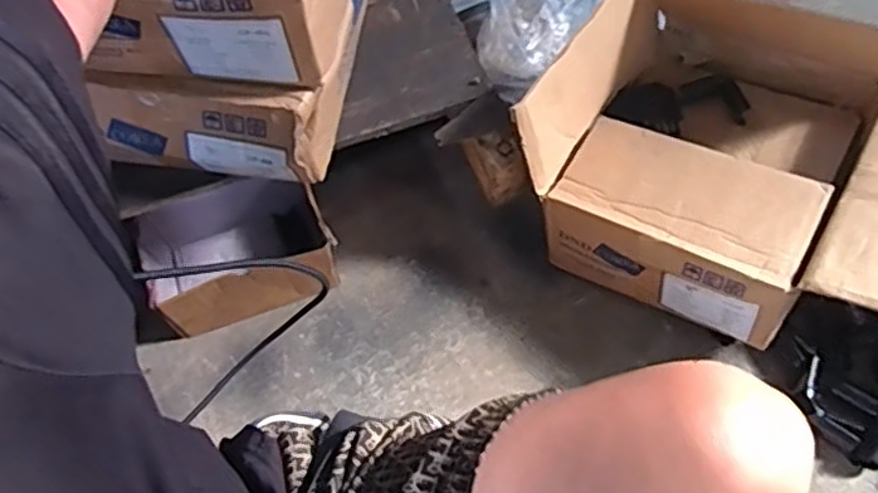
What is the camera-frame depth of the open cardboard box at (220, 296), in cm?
87.0
